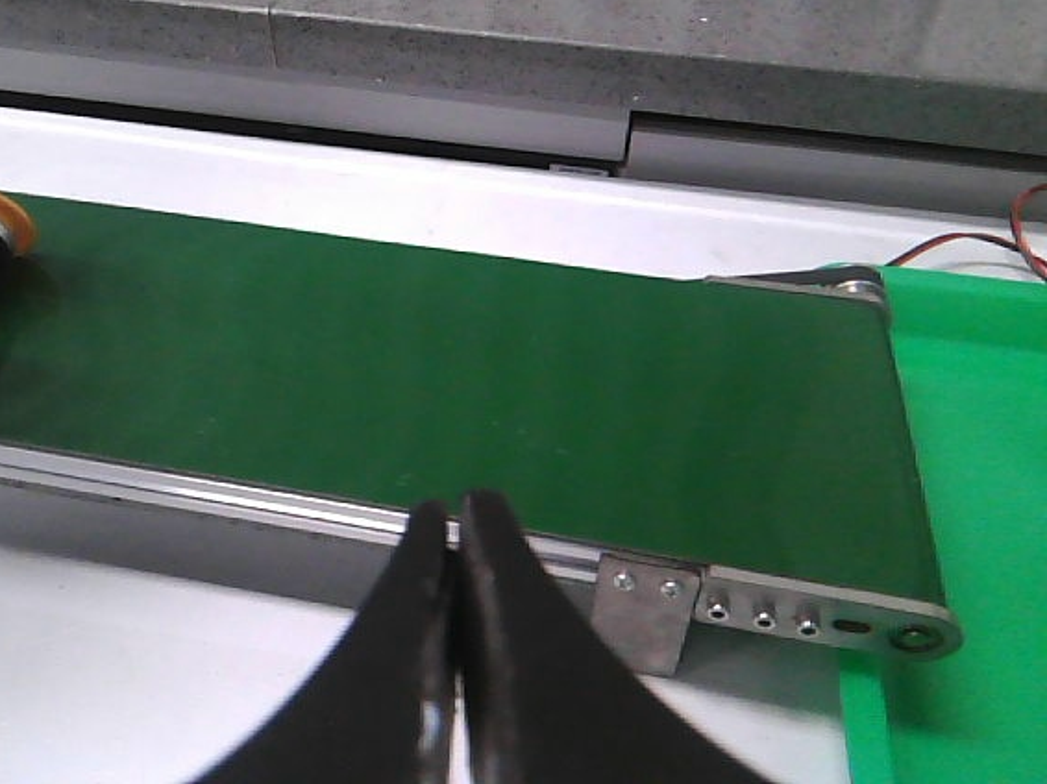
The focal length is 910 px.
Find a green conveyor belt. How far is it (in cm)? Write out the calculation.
Position in the image: (683, 418)
Edges: (2, 297), (910, 454)
Apparent span = √((910 − 2)² + (454 − 297)²) = 921 px
True span ≈ 37.2 cm
Distance from the camera = focal length × true span / apparent span = 910 × 37.2 / 921 = 36.8 cm
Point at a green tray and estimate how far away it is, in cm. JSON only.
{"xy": [962, 718], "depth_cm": 32.9}
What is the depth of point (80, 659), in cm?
34.9
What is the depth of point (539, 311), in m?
0.40
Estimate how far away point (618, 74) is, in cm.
53.0
